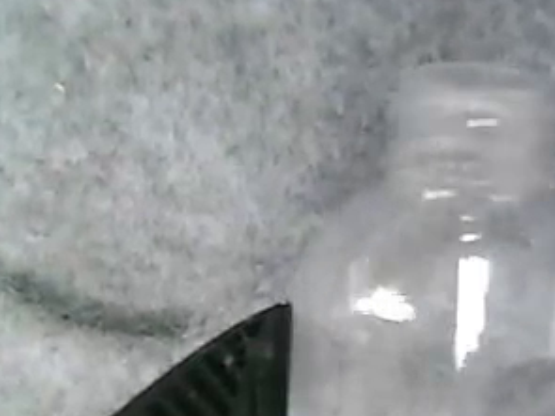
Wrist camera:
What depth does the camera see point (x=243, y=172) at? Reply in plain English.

From where the picture was taken, point (x=243, y=172) is about 134 mm away.

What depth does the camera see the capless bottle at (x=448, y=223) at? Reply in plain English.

From where the picture was taken, the capless bottle at (x=448, y=223) is about 122 mm away.

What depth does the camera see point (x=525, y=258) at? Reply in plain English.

From where the picture was taken, point (x=525, y=258) is about 122 mm away.

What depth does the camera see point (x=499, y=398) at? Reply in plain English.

From where the picture was taken, point (x=499, y=398) is about 129 mm away.

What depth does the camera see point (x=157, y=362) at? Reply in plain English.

From where the picture was taken, point (x=157, y=362) is about 148 mm away.

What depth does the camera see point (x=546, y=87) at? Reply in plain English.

From where the picture was taken, point (x=546, y=87) is about 123 mm away.

